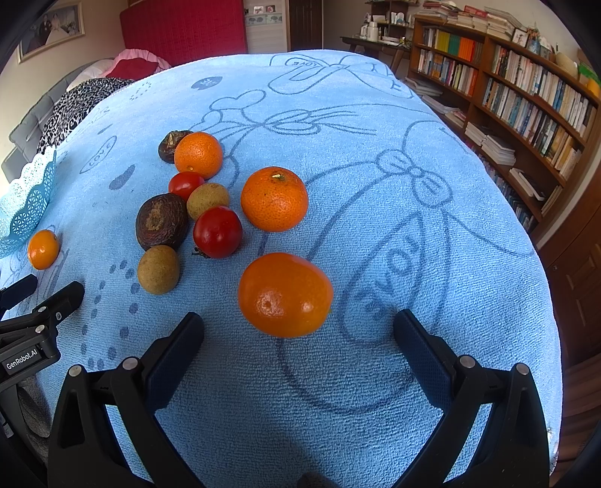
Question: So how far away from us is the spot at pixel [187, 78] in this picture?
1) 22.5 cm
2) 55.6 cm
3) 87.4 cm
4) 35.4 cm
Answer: 4) 35.4 cm

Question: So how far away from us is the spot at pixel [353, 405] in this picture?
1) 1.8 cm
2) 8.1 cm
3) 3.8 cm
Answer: 2) 8.1 cm

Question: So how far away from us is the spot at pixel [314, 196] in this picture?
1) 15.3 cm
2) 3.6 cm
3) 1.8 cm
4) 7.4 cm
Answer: 1) 15.3 cm

